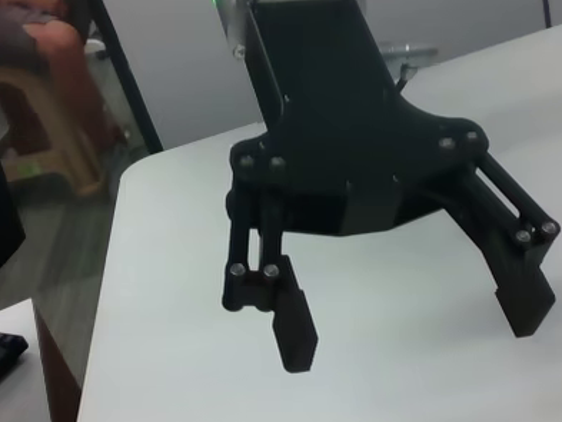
dist the surface at 534,62 to the surface at 52,272 = 177 cm
the surface at 199,292 camera distance = 56 cm
distance from the surface at 122,265 to the surface at 26,203 = 216 cm
the surface at 225,146/the surface at 26,203 closer to camera = the surface at 225,146
the surface at 205,7 compared to the surface at 52,272, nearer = the surface at 205,7
the surface at 534,62 camera depth = 69 cm
distance camera to the surface at 122,265 = 62 cm
